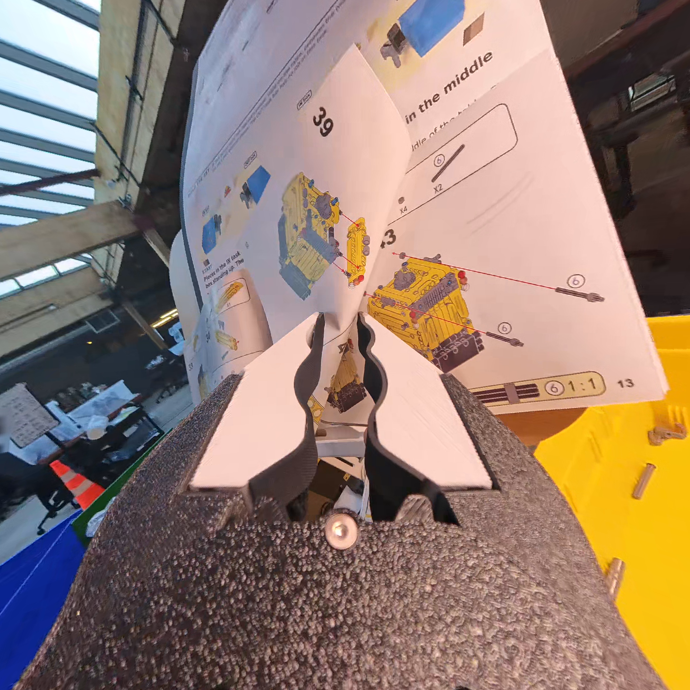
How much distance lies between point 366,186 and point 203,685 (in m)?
0.17

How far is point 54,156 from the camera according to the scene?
420.0 cm

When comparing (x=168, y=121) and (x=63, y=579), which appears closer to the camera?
(x=63, y=579)

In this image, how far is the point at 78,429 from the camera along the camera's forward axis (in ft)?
7.79

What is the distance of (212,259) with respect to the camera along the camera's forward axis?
0.849 feet

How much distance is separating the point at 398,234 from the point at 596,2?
4.946 ft

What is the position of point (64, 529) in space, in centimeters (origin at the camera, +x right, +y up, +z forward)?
(-49.2, -32.4, 50.7)

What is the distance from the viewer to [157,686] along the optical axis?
36 mm

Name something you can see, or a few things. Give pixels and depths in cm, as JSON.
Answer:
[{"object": "white paper instruction booklet", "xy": [373, 187], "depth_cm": 14.2}, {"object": "yellow plastic bin", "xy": [616, 467], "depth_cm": 20.5}]

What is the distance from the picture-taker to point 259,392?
8.7 centimetres

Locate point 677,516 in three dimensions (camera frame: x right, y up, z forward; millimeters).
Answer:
(220, -113, 191)

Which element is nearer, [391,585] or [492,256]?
[391,585]

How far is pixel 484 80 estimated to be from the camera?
0.383 ft

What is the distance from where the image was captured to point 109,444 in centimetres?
231.5

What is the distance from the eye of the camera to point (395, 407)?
83 mm

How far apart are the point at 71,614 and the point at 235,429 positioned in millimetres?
39

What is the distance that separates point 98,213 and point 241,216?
619.5 cm

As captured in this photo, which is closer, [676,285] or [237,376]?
[237,376]
